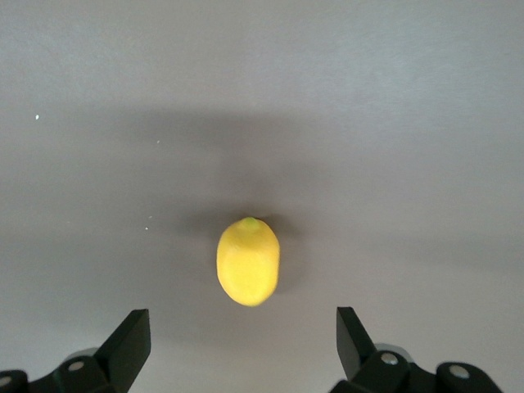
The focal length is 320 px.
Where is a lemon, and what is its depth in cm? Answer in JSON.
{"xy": [248, 253], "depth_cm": 28.5}
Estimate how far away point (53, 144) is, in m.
0.335
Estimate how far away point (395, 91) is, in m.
0.275
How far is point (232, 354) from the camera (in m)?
0.385
